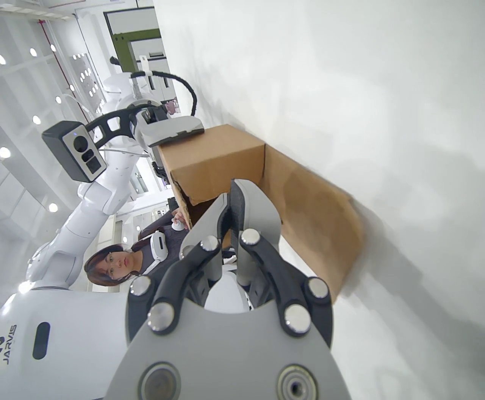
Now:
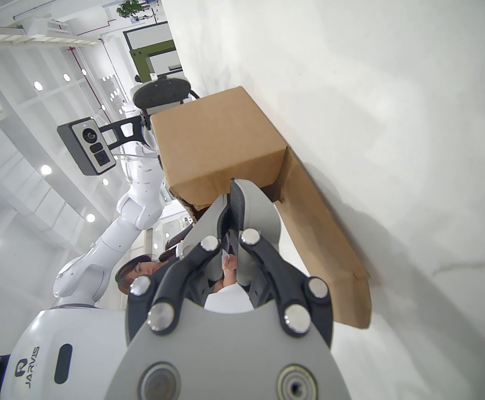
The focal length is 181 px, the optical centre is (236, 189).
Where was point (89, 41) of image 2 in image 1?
[61, 15]
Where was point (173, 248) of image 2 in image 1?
[147, 238]
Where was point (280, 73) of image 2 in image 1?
[257, 85]
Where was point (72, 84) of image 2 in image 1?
[39, 60]
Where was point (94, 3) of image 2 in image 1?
out of view
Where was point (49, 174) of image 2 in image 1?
[8, 158]
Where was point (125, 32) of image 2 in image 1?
[105, 13]
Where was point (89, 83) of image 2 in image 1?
[58, 61]
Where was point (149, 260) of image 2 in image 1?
[121, 249]
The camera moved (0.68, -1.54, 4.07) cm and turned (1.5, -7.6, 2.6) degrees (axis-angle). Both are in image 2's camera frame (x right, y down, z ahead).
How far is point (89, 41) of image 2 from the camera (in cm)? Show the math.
Match in image 1: (61, 15)
Lens distortion: too large to triangulate
Depth ≈ 529.0 cm
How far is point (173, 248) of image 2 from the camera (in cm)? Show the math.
Match in image 1: (147, 238)
Lens distortion: small
Corrected for the turn = (147, 238) rotated by (-1.5, 7.6, -2.6) degrees = (177, 244)
Parallax in x = 177 - 173 = 4 px, too small to triangulate
Depth ≈ 103.6 cm
